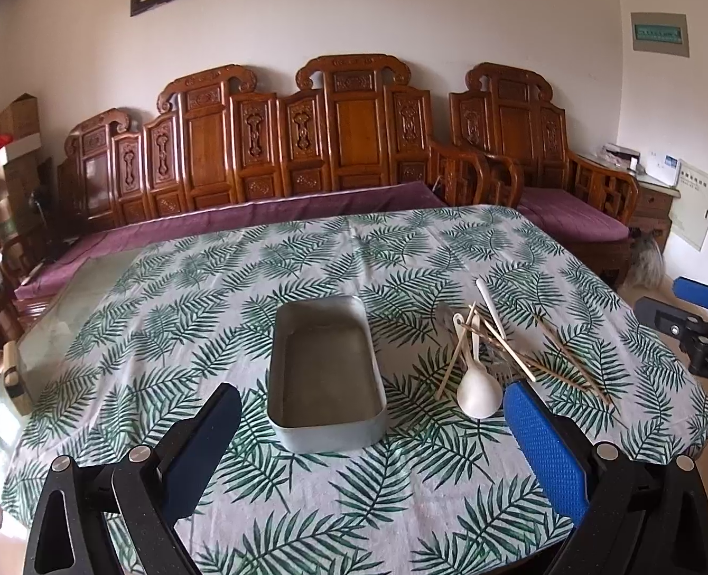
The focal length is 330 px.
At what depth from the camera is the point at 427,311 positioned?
1.666ft

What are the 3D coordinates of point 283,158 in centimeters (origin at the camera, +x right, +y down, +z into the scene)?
(-32.4, -58.5, 137.0)

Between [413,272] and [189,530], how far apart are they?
21.42 inches

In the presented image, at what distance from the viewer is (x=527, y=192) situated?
52.11 inches

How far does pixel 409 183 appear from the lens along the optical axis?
1.426m

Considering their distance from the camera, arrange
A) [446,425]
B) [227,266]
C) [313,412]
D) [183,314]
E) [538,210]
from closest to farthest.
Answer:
[446,425] < [313,412] < [183,314] < [227,266] < [538,210]

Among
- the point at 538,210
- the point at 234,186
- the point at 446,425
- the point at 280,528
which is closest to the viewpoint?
the point at 280,528

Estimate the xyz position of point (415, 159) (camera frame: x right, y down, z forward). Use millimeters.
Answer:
(278, -600, 1415)

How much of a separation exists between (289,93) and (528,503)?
161.9cm

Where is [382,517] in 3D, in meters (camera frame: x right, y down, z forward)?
(0.024, 0.217, 0.250)

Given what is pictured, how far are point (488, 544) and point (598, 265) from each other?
127.2 centimetres

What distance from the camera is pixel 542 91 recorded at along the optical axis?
1290mm

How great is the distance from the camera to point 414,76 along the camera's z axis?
129.9 cm

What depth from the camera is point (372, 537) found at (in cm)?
23.4

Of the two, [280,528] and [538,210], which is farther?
[538,210]

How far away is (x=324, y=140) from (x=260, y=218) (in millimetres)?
483

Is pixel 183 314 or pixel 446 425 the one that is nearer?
pixel 446 425

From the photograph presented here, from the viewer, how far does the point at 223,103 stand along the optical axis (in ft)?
4.104

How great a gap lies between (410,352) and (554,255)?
46.3 cm

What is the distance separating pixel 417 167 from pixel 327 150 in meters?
0.423

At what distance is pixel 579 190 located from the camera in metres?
1.355

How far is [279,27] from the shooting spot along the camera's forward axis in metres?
1.130

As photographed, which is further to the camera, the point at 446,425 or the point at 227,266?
the point at 227,266
